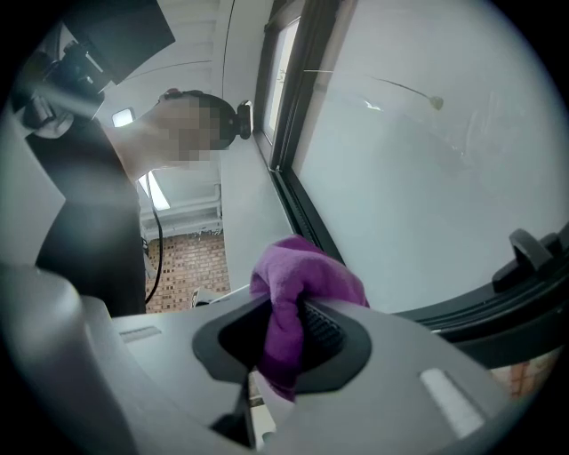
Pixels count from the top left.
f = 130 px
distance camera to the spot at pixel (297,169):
646mm
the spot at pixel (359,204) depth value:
363mm
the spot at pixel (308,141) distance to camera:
527mm
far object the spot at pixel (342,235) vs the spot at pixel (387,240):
the spot at pixel (342,235)
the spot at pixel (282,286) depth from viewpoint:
89mm
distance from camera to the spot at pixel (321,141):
458mm
